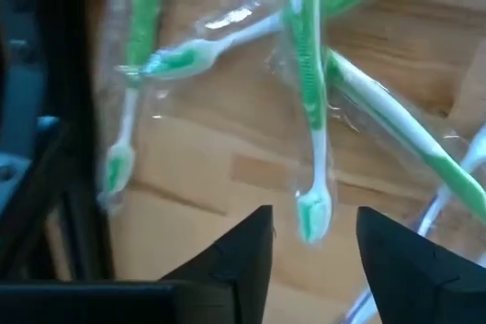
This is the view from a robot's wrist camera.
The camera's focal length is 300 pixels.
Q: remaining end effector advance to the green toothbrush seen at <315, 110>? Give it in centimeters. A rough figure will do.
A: 4 centimeters.
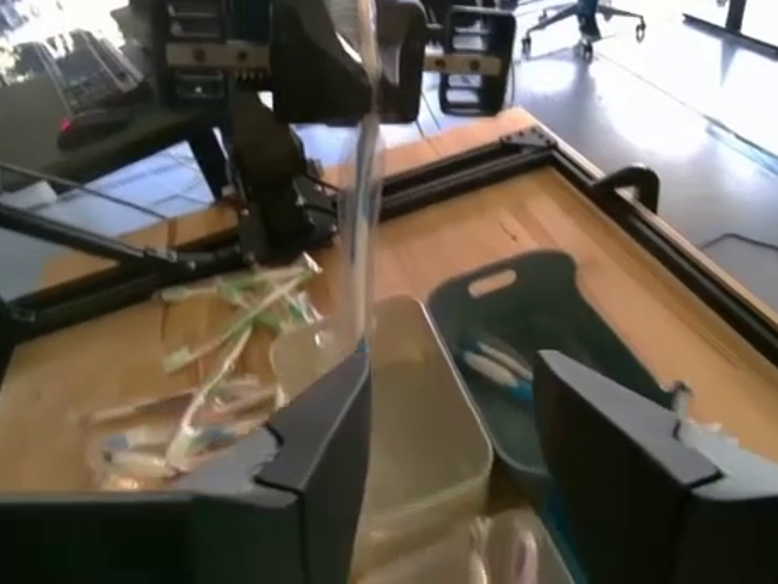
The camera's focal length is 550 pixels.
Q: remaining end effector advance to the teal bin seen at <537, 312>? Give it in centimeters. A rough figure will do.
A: 39 centimeters.
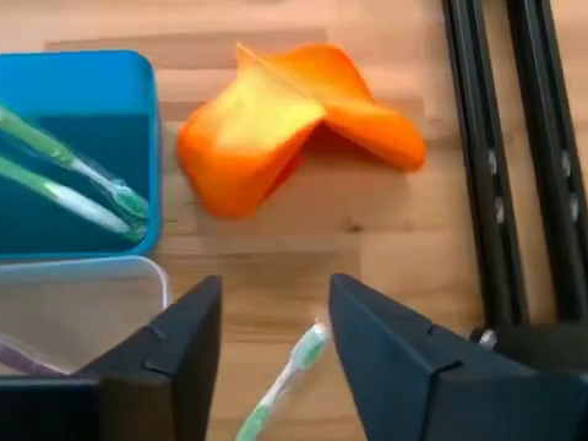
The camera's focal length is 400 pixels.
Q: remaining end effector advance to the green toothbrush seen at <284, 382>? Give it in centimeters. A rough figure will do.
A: 12 centimeters.
